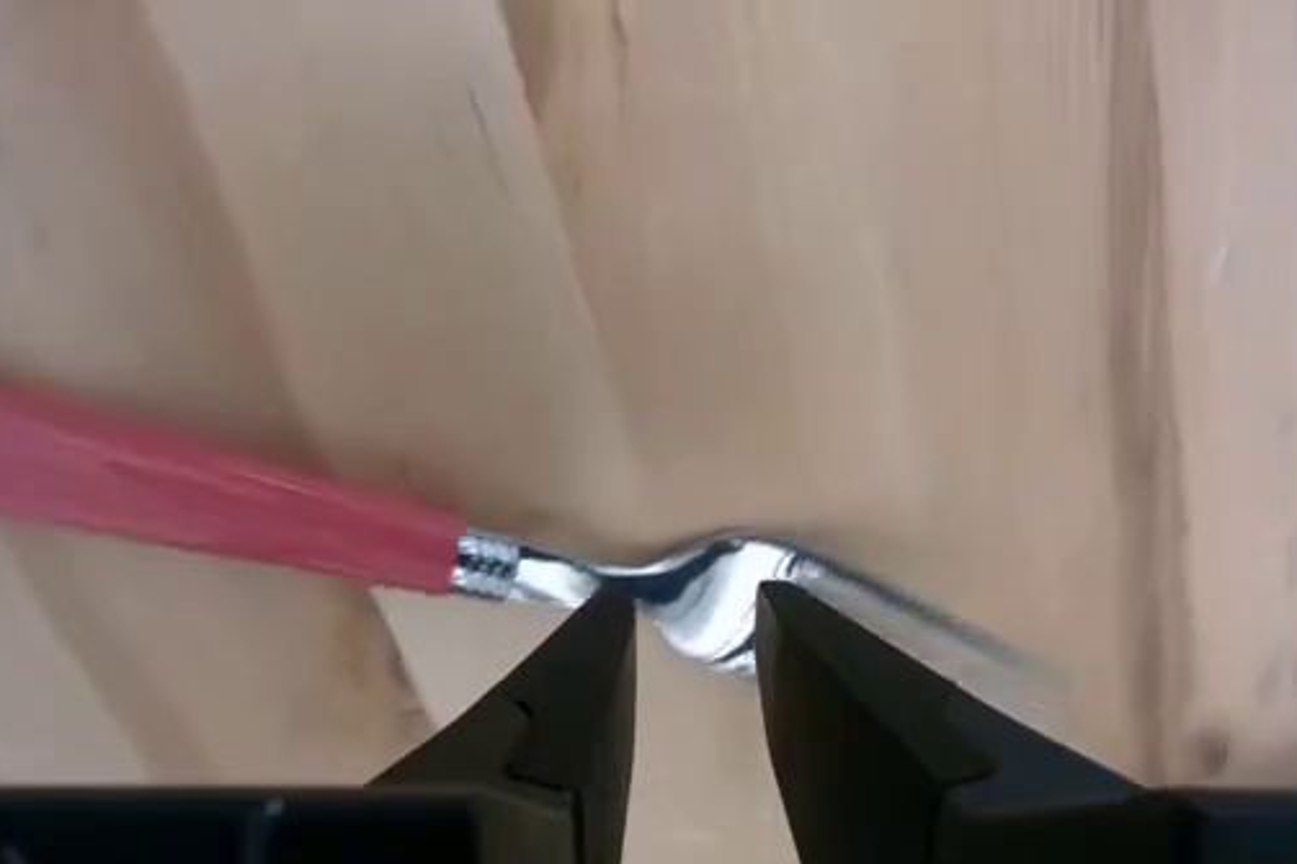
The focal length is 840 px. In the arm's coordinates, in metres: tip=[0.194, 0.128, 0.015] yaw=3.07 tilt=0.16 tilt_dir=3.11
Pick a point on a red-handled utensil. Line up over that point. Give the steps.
Red-handled utensil: at (119, 478)
Going straight down, the gripper lands at: (663, 522)
Error right in the image ≈ -0.077 m
Error up in the image ≈ 0.015 m
Image right, in the arm's axes = (cos(yaw), sin(yaw)) = (cos(3.07), sin(3.07)) = (-0.997, 0.072)
Image up, in the arm's axes = (-sin(yaw), cos(yaw)) = (-0.072, -0.997)
Move = error right * image right + error up * image up = -0.077 * (-0.997, 0.072) + 0.015 * (-0.072, -0.997) = (0.076, -0.020) m
New position = tip + move = (0.194, 0.128) + (0.076, -0.020) = (0.270, 0.108) m
Length of the move = sqrt(0.076^2 + (-0.020)^2) = 0.079 m
Lined up before moving (within 0.02 m)? 0.079 >= 0.02, so no
